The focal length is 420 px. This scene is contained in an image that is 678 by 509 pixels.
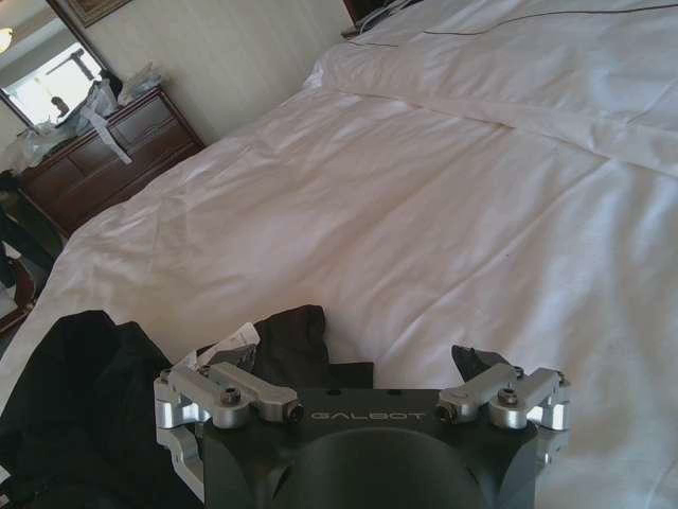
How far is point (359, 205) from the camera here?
0.619 m

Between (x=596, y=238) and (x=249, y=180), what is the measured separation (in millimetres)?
798

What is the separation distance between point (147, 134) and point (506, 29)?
2675mm

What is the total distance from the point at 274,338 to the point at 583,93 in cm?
43.9

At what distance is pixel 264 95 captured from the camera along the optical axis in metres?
3.424

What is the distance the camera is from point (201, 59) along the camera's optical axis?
3.172m

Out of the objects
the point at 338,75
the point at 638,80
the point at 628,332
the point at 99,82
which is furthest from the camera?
the point at 99,82

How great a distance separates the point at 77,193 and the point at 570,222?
10.320 ft

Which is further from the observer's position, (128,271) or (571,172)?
(128,271)

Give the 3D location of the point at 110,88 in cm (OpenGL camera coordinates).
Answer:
(-149.4, 112.9, -273.8)

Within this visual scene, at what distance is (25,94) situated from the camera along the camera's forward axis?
9.294 feet

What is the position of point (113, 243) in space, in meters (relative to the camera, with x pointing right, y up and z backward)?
(-0.641, 0.043, -1.196)

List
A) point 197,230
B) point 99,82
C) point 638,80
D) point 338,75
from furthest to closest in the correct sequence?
point 99,82, point 338,75, point 197,230, point 638,80

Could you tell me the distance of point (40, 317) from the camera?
983 mm

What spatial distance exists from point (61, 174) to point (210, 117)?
116.9 centimetres

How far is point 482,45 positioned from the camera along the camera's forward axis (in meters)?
0.703

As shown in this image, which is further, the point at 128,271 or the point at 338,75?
the point at 338,75

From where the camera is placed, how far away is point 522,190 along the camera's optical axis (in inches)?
17.78

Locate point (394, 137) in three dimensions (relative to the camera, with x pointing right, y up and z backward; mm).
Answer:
(105, 214, -734)

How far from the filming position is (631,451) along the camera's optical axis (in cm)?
24.1

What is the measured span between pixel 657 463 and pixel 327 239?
0.436 m

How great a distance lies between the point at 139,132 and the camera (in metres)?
2.786

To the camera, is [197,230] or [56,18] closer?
[197,230]
